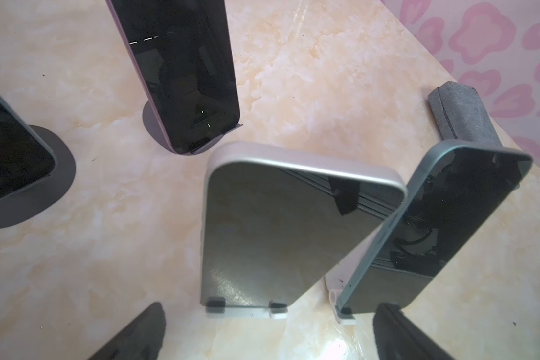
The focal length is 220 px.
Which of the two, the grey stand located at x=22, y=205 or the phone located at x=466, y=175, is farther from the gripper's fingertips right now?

the grey stand

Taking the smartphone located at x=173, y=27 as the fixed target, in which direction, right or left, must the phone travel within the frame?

left

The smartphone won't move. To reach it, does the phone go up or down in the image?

up

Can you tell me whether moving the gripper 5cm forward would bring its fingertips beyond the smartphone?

no

